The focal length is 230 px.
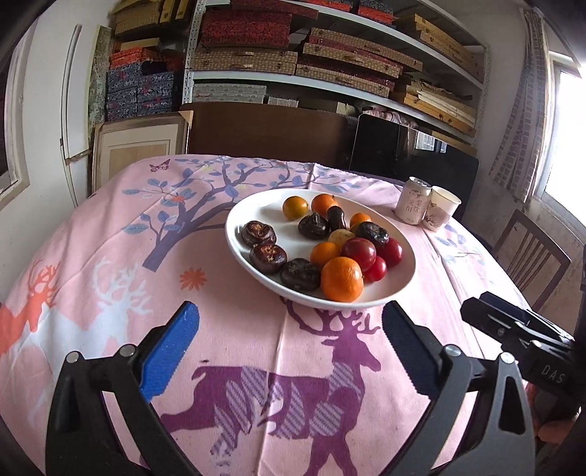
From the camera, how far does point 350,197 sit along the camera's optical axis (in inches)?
18.98

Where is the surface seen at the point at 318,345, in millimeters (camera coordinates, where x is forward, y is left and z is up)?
(191, -27, -96)

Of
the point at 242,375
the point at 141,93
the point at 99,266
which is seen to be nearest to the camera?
the point at 242,375

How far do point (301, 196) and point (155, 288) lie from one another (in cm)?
27.4

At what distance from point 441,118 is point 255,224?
55.33 inches

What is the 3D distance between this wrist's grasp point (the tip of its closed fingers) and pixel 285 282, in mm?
89

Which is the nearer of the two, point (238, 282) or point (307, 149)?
point (238, 282)

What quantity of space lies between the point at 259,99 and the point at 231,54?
12.22 inches

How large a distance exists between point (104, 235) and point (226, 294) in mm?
213

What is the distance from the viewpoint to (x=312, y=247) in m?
0.302

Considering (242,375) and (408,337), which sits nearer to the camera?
(408,337)

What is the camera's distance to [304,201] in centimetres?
34.1

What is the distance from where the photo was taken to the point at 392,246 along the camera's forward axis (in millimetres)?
268

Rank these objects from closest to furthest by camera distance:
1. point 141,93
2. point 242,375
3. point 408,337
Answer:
point 408,337, point 242,375, point 141,93

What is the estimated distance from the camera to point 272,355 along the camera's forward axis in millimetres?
177

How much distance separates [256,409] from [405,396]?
13.2 centimetres

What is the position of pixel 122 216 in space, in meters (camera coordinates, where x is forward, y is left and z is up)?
(0.286, 0.267, 0.039)

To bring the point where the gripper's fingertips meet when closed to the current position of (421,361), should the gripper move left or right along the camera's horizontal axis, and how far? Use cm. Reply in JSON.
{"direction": "right", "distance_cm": 5.1}

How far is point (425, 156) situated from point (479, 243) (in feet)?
2.974

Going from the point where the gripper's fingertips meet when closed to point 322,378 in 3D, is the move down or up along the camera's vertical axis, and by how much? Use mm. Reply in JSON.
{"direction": "down", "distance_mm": 81}

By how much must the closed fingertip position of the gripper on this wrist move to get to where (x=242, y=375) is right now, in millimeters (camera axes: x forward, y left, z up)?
(26, 38, -74)

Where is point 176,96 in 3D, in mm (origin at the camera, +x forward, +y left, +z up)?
(951, 632, 806)

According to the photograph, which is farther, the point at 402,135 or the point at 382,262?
the point at 402,135

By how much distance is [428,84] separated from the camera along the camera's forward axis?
1.017 metres

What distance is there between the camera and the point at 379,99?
101.0 cm

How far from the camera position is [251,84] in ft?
3.241

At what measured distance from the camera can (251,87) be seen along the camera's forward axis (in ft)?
3.187
